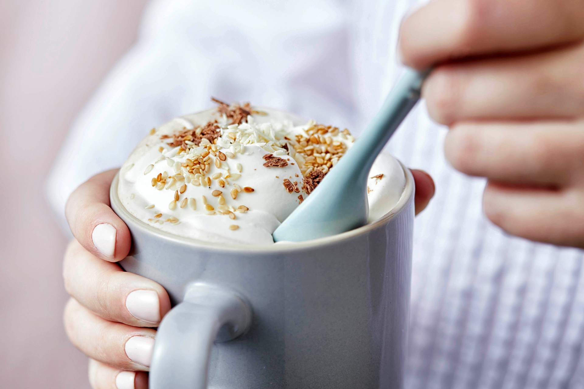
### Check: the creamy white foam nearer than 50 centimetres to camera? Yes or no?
Yes.

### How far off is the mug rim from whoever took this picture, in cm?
Looks like 18.2 centimetres.

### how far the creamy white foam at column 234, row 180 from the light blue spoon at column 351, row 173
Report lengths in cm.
Roughly 3.7 centimetres.

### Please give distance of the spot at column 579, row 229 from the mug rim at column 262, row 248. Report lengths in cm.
They're about 8.2 centimetres apart.

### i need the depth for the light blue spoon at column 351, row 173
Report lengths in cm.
About 19.5 centimetres from the camera.

